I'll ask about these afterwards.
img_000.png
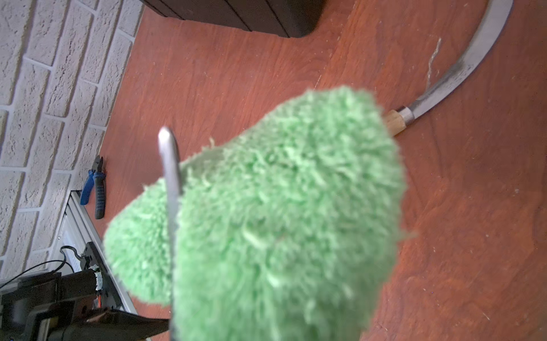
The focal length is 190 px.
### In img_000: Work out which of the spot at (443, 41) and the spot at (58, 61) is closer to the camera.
spot at (443, 41)

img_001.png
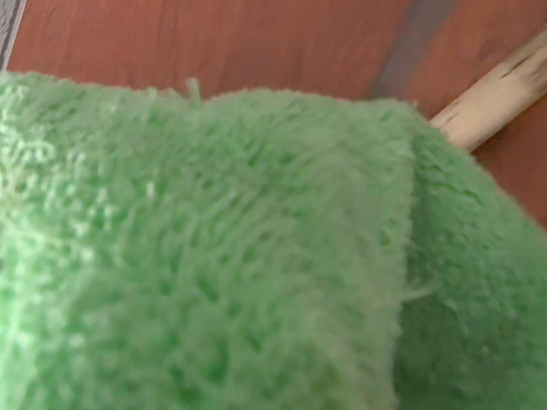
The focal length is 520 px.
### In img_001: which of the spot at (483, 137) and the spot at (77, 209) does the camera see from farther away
spot at (483, 137)

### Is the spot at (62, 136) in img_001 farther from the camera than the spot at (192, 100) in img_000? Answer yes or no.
No

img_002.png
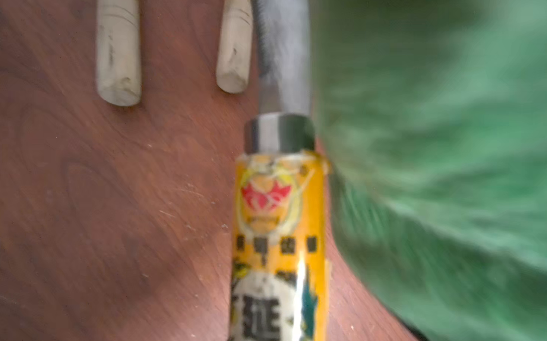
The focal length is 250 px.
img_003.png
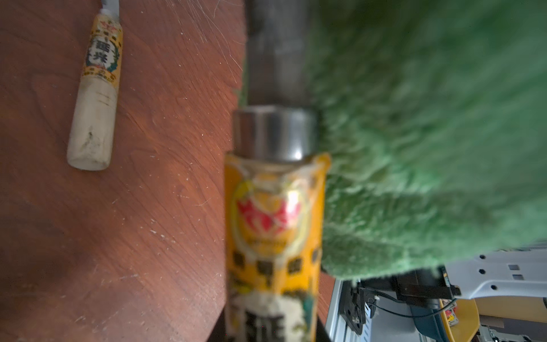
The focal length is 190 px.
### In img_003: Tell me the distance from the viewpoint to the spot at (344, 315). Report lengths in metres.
0.32

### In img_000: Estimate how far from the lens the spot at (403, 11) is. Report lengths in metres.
0.19

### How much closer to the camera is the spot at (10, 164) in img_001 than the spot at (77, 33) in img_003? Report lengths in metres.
0.11

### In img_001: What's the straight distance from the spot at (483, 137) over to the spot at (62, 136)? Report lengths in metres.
0.26

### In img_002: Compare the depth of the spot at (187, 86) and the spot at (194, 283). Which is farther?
spot at (187, 86)

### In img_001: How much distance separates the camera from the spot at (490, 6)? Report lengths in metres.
0.29

